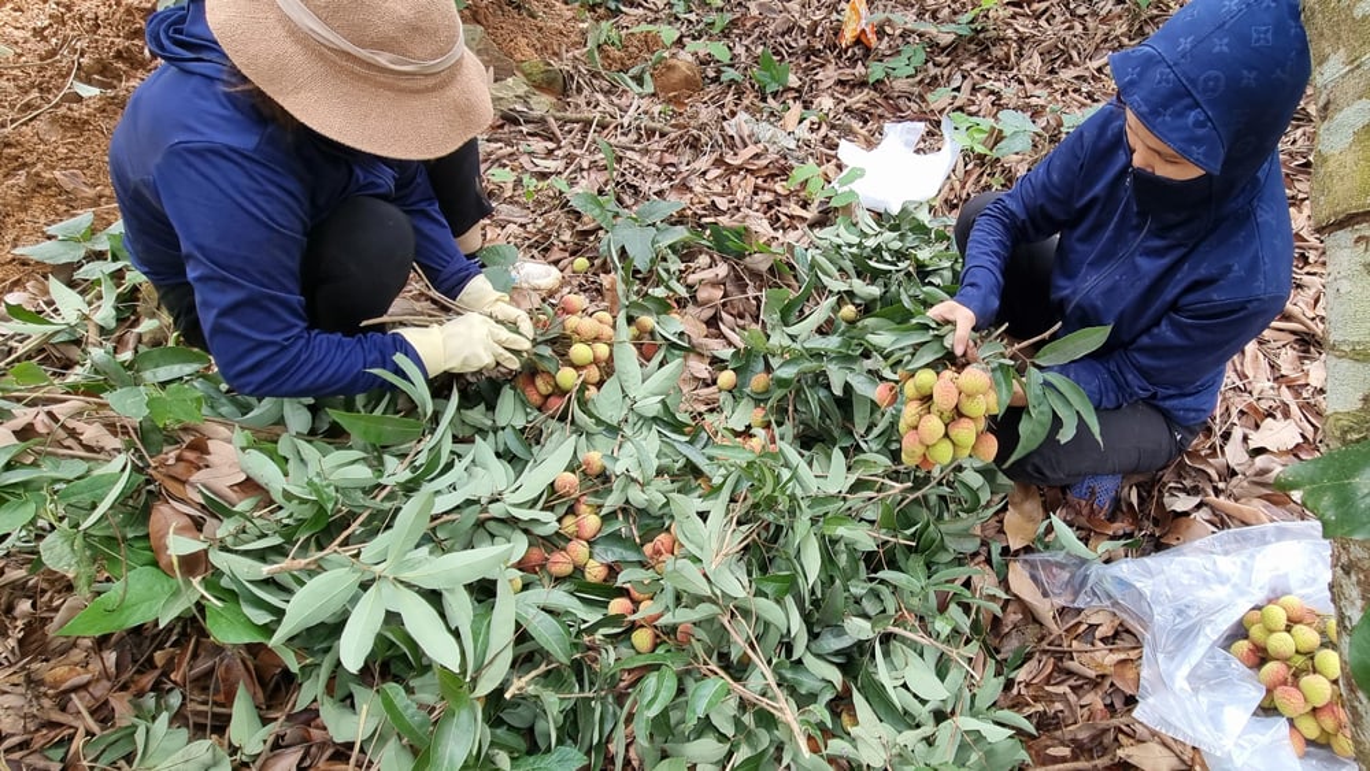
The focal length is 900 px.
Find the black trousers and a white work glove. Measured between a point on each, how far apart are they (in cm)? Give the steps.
Black trousers: pixel (360, 251), depth ~ 112.4 cm
White work glove: pixel (465, 345), depth ~ 115.4 cm
Offset across the image ~ 17.0 cm
Depth offset = 115.4 - 112.4 = 3.0 cm
Total distance = sqrt(offset across the image**2 + depth offset**2) = sqrt(17.0**2 + 3.0**2) = 17.3 cm
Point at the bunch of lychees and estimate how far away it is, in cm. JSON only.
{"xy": [1298, 670], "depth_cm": 101.8}
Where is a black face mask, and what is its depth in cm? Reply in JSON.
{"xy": [1172, 196], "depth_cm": 101.2}
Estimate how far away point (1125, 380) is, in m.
1.144
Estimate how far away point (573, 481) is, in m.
1.117
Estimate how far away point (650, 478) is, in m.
1.111
